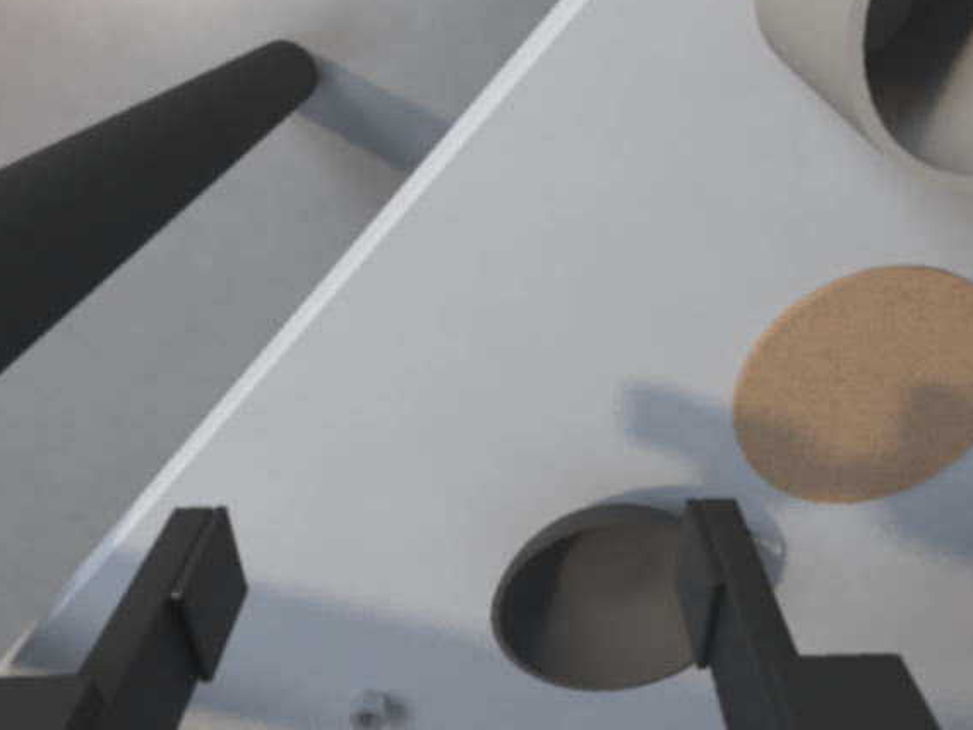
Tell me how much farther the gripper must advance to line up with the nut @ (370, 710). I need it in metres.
~0.092 m

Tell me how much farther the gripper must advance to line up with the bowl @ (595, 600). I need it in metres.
~0.100 m

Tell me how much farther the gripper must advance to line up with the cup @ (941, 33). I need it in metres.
~0.088 m

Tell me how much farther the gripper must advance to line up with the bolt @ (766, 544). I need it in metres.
~0.103 m

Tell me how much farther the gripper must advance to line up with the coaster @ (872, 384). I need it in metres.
~0.104 m

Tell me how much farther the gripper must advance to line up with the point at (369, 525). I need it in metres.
~0.102 m

